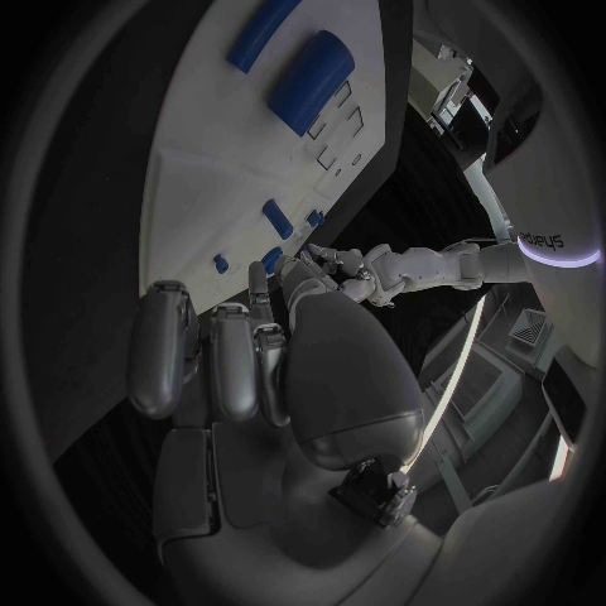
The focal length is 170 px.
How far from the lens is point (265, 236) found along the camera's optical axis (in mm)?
233

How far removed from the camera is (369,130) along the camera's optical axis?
20.4 cm

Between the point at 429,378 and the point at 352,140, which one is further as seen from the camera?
the point at 429,378

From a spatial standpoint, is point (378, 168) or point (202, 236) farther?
point (378, 168)

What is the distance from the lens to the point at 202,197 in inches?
3.99

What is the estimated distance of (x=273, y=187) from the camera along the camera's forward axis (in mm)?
155

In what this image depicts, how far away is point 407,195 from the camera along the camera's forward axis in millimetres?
1108

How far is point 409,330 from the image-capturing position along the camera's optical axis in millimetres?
1279

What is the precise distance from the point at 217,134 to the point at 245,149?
0.098ft

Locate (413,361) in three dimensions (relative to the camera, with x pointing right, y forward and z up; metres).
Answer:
(1.078, 1.354, -0.443)

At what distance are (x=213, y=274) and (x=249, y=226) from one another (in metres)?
0.080

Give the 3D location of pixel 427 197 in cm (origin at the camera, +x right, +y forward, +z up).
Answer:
(105.7, 106.4, 69.5)

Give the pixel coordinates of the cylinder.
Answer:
(312, 78)

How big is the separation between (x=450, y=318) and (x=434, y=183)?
3.077 ft

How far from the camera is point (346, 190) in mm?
358

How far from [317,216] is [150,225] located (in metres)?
0.269

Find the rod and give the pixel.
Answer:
(261,30)

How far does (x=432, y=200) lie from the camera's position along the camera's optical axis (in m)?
1.054

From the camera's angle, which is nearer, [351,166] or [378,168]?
[351,166]
